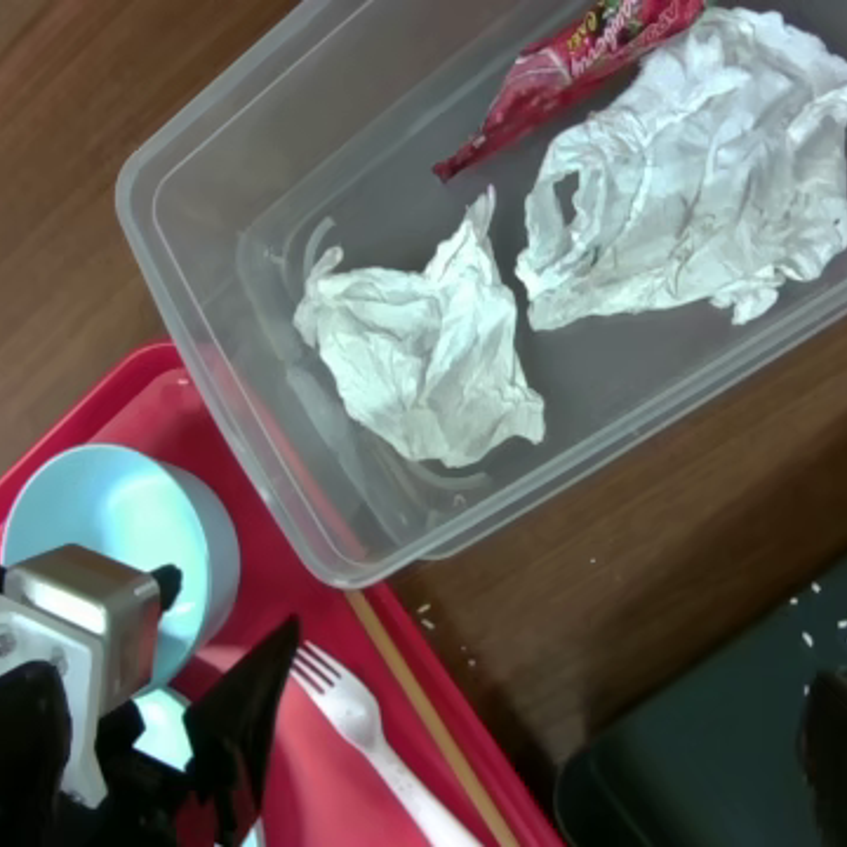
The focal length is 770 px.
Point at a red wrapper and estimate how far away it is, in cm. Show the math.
Position in the image: (563, 59)
Endpoints: (540, 43), (577, 99)
Size in pixels = √((577 − 540)² + (99 − 43)²) = 67 px
Actual size ≈ 2.9 cm
Depth = focal length × actual size ÷ size in pixels = 770 × 2.9 ÷ 67 = 33.3 cm
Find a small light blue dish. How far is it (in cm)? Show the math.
Position in the image: (107, 502)
Endpoints: (39, 471), (223, 622)
Size in pixels = √((223 − 39)² + (622 − 471)²) = 238 px
Actual size ≈ 11.4 cm
Depth = focal length × actual size ÷ size in pixels = 770 × 11.4 ÷ 238 = 36.9 cm
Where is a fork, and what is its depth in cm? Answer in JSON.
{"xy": [337, 692], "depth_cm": 35.7}
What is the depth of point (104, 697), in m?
0.23
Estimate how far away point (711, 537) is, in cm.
31.8
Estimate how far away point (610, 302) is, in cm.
31.6
